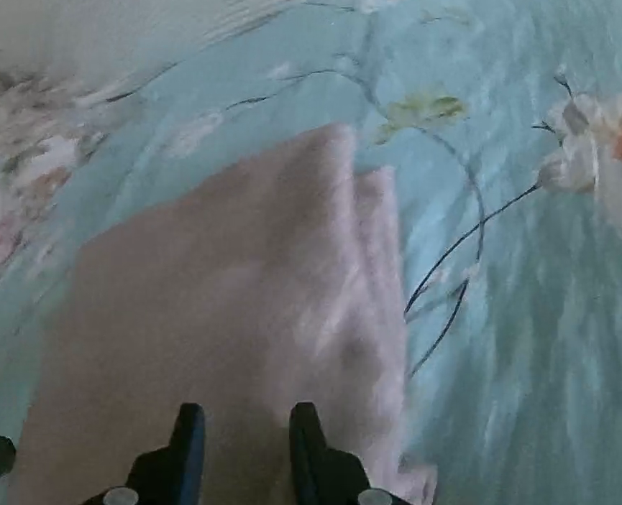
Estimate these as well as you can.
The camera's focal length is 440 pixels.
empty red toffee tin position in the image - Not found
